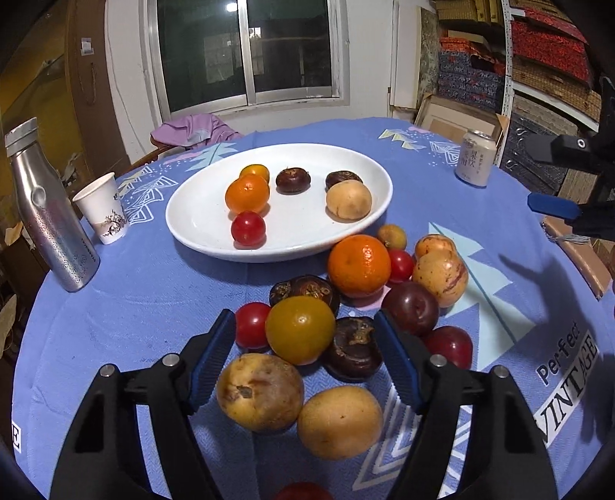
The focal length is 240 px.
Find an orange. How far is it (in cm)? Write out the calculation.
Pixel: (359, 261)
Endpoints: (329, 276), (389, 256)
Span in pixels = √((389 − 329)² + (276 − 256)²) = 63 px
True span ≈ 4.4 cm
Depth = focal length × true span ÷ span in pixels = 240 × 4.4 ÷ 63 = 16.8 cm
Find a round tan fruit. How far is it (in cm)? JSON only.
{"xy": [340, 422], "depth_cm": 8.7}
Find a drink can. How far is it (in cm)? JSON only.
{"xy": [479, 150], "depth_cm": 26.8}
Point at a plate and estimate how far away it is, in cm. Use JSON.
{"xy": [300, 228], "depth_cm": 22.9}
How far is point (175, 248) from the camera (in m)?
0.23
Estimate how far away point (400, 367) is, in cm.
7.7
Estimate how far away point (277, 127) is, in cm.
123.1
